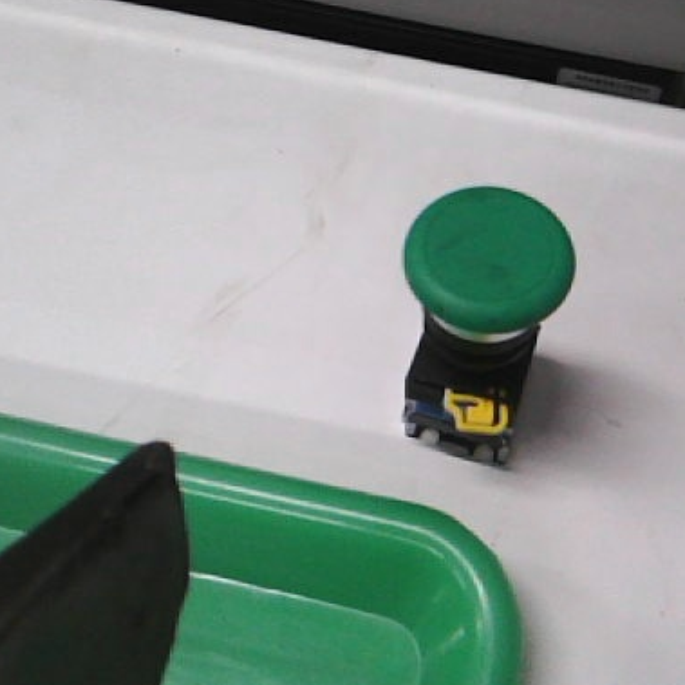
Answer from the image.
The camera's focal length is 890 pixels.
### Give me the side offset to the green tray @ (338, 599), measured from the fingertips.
Left: 1.1 inches.

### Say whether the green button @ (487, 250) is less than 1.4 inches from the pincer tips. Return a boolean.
False

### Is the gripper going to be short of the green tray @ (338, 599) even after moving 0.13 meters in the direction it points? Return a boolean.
False

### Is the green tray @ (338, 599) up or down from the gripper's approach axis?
Down.

